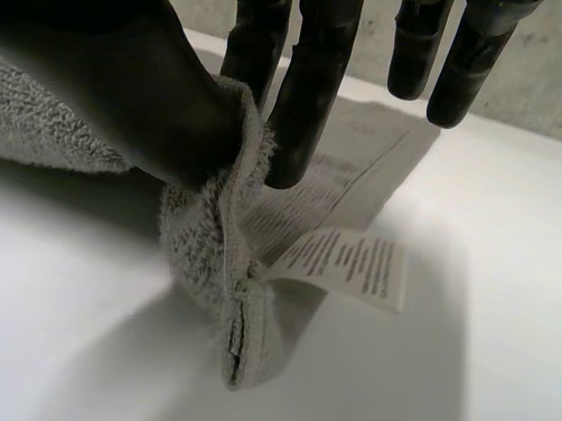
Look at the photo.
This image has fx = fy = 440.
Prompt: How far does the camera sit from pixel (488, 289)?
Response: 21.0 cm

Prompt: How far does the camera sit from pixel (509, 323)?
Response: 19.2 cm

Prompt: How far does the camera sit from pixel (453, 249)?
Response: 23.5 cm

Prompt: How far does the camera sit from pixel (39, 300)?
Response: 15.1 cm

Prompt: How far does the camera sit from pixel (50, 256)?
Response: 17.0 cm

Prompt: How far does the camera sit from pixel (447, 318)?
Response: 18.5 cm

